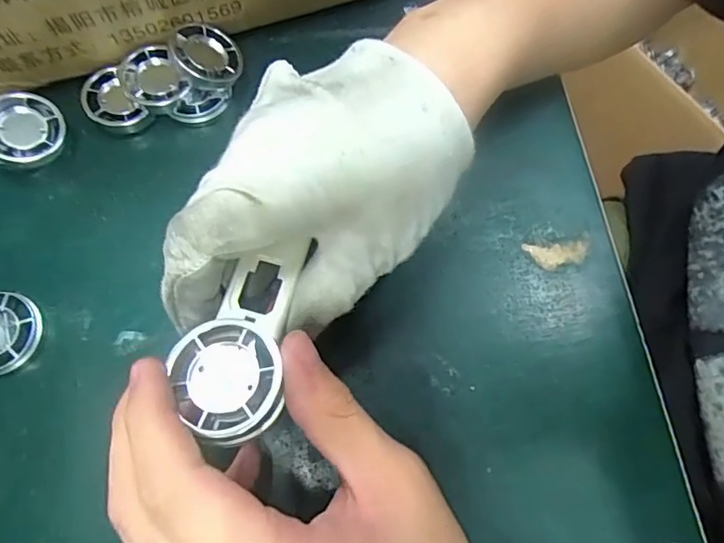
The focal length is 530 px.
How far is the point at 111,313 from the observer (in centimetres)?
25.8

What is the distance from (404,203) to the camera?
189 mm

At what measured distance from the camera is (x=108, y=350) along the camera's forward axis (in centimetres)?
25.2

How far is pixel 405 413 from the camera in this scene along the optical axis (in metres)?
0.244

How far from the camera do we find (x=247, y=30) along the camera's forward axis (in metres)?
0.309

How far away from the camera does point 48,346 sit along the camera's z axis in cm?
25.1

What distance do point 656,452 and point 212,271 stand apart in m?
0.215

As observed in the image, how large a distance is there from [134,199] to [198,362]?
14.3cm

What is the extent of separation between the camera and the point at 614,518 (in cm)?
23.3

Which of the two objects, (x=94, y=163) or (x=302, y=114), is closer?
(x=302, y=114)

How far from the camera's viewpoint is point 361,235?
0.187m

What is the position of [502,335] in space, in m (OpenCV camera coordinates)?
(0.068, 0.031, 0.260)

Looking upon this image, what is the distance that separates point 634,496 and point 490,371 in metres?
0.081

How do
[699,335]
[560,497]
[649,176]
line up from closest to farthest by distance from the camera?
1. [560,497]
2. [699,335]
3. [649,176]

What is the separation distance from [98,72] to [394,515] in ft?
0.858

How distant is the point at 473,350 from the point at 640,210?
0.225 m

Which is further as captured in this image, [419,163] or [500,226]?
[500,226]

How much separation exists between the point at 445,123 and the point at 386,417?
0.131 metres

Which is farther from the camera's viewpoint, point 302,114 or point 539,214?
point 539,214

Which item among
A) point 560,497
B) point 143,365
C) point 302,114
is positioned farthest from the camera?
point 560,497

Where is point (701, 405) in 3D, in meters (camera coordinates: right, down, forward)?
(0.196, 0.077, 0.307)

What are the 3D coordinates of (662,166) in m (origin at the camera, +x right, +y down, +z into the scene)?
(0.235, -0.082, 0.418)

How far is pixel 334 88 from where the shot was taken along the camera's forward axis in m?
0.188
